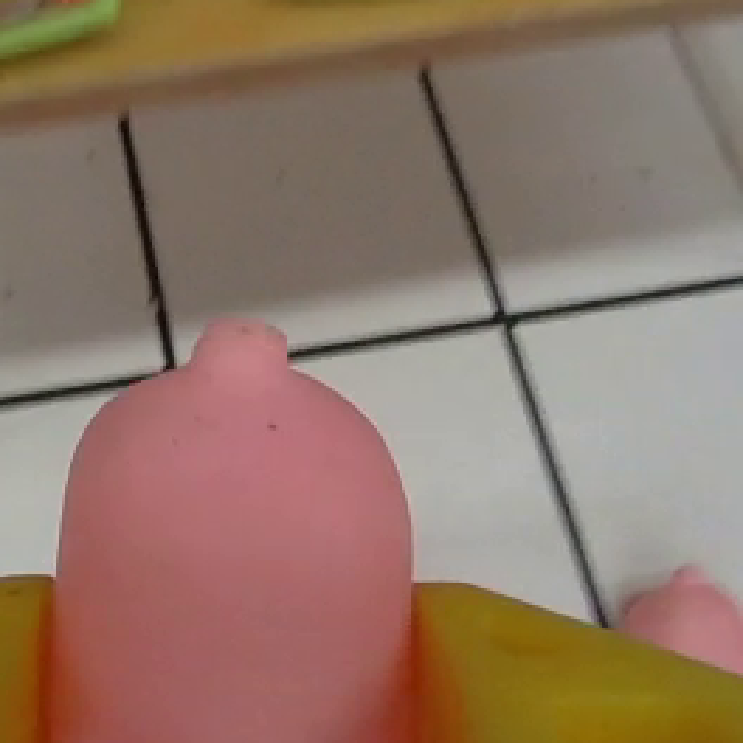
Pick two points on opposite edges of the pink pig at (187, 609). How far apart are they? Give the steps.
Actual size ≈ 2.6 cm
Endpoints: (57, 609), (409, 609)
Size in pixels = 409 - 57 = 352 px
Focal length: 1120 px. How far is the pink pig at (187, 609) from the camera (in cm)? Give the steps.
Distance from the camera = focal length · actual size / size in pixels = 1120 · 2.6 / 352 = 8.3 cm
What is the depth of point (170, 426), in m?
0.08
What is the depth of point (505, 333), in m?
0.33
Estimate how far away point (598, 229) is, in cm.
34.6
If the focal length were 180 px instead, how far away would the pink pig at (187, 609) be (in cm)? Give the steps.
Distance from the camera = focal length · actual size / size in pixels = 180 · 2.6 / 352 = 1.3 cm
